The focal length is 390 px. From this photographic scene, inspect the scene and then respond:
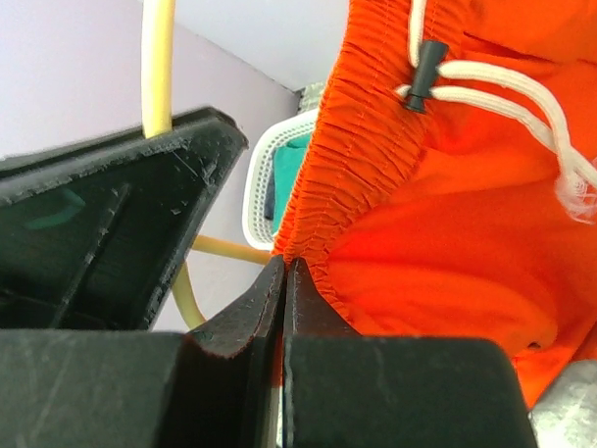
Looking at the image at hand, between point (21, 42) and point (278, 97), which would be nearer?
point (21, 42)

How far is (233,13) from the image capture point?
632mm

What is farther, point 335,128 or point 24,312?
point 335,128

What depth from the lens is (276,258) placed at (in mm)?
139

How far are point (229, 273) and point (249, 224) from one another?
11.9 centimetres

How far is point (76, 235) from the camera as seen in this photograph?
0.357 ft

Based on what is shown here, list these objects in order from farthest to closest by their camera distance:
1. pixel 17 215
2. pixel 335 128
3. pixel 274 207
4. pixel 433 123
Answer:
pixel 274 207 > pixel 433 123 > pixel 335 128 > pixel 17 215

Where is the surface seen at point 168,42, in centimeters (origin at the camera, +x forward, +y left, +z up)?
(10.6, 3.6, 5.1)

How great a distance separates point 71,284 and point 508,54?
216 millimetres

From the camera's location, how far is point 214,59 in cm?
73.4

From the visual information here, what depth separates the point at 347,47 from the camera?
15.3 centimetres

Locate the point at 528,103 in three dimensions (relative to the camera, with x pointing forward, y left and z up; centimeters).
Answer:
(19.0, -11.6, 6.1)

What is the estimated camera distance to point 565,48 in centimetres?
19.4

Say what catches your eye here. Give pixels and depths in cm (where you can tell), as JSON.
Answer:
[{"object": "hanger", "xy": [158, 53]}, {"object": "white drawstring", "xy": [494, 74], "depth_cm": 17.1}, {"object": "shorts", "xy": [441, 239]}]

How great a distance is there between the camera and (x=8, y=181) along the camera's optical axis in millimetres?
102

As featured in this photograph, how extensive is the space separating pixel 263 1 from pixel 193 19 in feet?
0.49

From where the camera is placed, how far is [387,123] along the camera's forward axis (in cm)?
16.6

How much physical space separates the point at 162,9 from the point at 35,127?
567 mm
